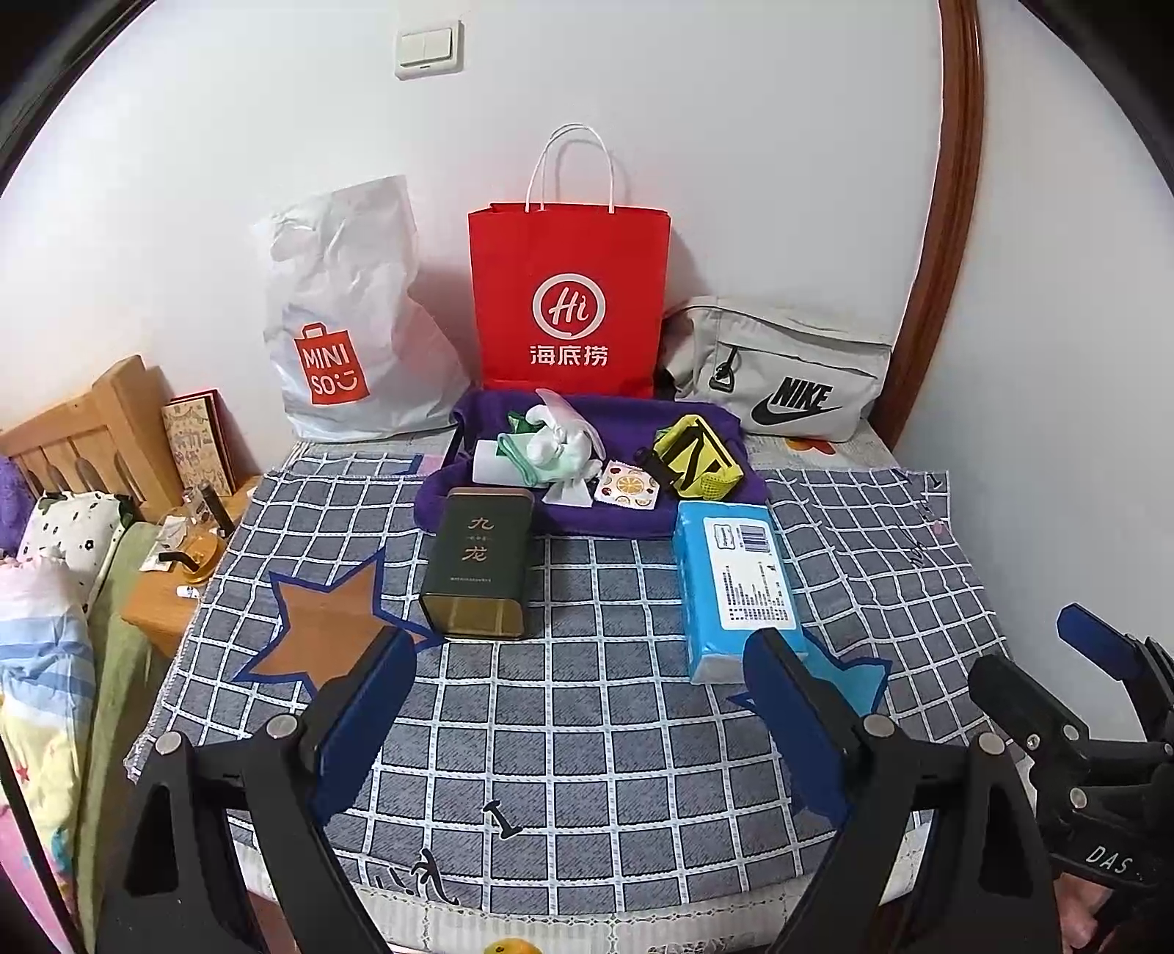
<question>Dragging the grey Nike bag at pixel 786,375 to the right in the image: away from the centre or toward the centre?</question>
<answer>away from the centre</answer>
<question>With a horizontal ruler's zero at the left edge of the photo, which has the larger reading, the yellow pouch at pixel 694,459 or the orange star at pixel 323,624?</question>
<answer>the yellow pouch</answer>
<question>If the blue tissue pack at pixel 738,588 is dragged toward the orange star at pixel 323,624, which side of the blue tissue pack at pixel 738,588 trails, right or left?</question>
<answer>right</answer>
